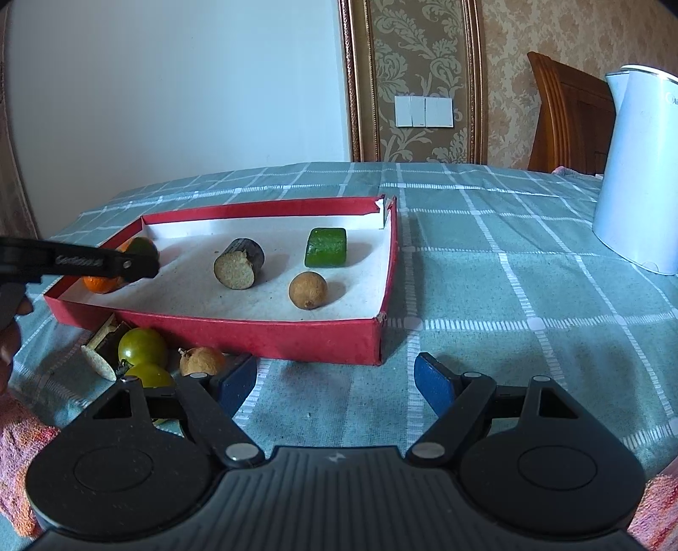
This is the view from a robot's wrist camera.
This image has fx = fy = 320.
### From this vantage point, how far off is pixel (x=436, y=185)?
45.2 centimeters.

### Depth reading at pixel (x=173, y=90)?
71.1 centimeters.

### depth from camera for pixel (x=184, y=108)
74.8 centimeters.

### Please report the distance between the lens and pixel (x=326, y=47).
70.7 centimeters.

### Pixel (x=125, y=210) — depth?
52.4 centimeters.

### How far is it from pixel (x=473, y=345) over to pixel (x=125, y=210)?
63.8 centimeters.

